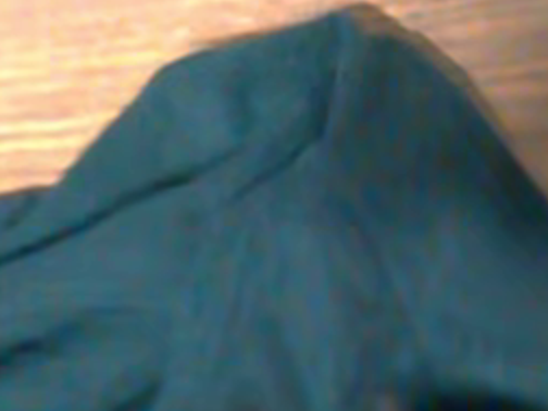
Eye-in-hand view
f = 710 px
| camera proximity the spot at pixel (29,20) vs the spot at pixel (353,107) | The spot at pixel (353,107). |
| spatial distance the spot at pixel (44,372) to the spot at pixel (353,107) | 127 mm. |
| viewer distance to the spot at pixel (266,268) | 206 mm. |
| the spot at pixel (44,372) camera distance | 227 mm. |
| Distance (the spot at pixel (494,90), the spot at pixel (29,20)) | 171 mm. |
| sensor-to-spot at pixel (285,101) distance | 214 mm. |
